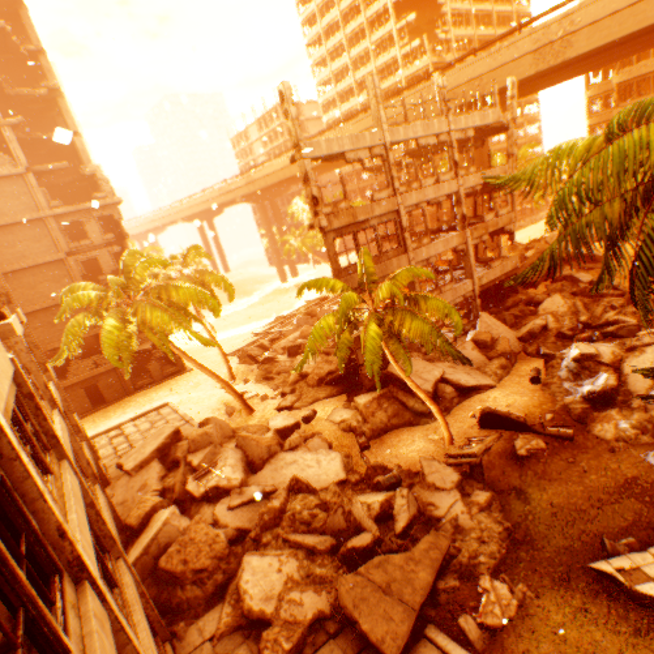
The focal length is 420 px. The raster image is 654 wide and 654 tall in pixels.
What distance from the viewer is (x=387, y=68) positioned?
63.8 meters

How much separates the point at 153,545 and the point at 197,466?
165 inches

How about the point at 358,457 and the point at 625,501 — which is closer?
the point at 625,501

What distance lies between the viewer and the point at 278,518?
14.2m

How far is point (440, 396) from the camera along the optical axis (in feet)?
66.3

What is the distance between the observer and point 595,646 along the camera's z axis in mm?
8525

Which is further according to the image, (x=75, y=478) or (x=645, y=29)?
(x=645, y=29)

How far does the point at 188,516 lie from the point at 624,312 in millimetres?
23521

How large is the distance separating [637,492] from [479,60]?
115 feet

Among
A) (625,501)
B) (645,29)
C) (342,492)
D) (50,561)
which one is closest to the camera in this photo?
(50,561)

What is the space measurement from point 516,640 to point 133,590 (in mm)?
9031

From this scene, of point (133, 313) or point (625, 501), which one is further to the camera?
point (133, 313)

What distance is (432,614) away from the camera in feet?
34.0

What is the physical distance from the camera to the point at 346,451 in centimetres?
1965

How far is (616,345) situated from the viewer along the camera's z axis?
19.2 m

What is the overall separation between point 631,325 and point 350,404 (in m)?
15.0

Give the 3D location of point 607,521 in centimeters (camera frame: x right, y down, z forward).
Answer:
(874, 605, 1214)

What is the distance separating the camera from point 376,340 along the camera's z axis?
14166 mm

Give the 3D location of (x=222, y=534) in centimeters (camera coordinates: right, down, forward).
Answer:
(-339, 686, 1360)

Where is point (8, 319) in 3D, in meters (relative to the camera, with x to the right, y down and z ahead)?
(-10.87, -0.21, 15.07)

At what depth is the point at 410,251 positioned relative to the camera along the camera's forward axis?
22749 millimetres

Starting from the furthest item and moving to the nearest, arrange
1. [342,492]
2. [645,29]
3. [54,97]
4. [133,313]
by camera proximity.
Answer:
[54,97] > [645,29] > [133,313] > [342,492]

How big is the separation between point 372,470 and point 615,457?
892 centimetres
